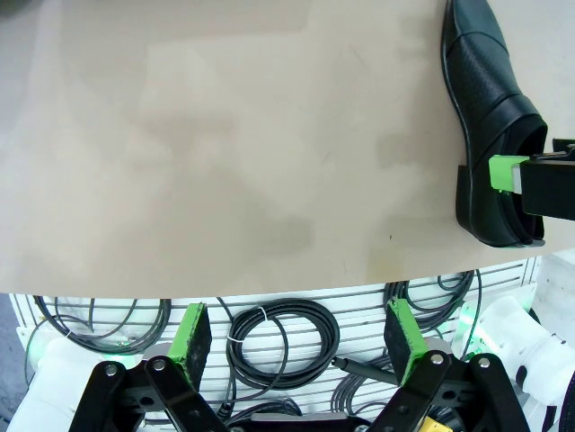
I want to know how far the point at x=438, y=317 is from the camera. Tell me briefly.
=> It's about 52.9 cm away.
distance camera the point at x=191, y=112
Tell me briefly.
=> The point at x=191, y=112 sits about 25.8 cm away.
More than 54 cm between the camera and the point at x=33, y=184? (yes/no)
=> No.
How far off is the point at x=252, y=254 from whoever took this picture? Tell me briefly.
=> About 30.1 cm from the camera.
